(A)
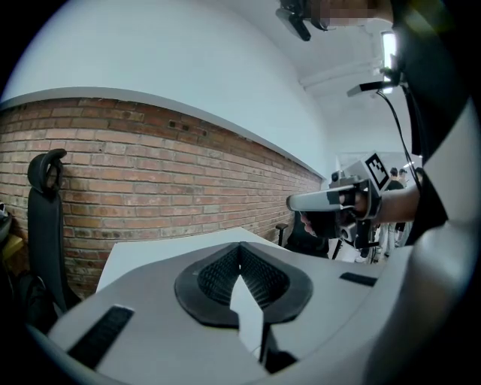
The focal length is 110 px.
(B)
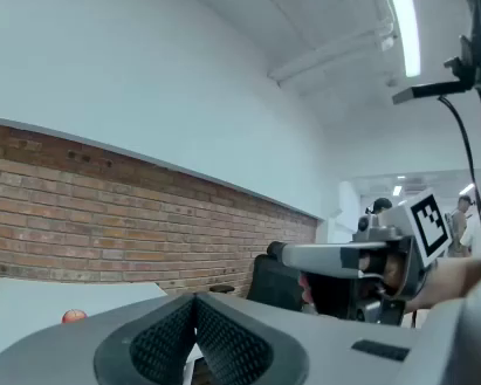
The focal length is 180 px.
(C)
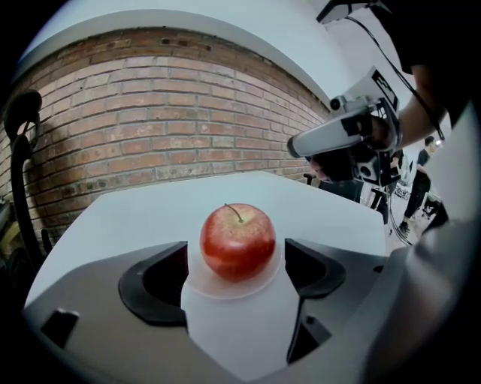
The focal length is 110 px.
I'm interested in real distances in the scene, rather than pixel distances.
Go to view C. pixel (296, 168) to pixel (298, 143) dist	866 mm
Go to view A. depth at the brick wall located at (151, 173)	451 mm
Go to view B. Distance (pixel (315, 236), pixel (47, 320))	3167 mm
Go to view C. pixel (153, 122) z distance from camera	311 mm
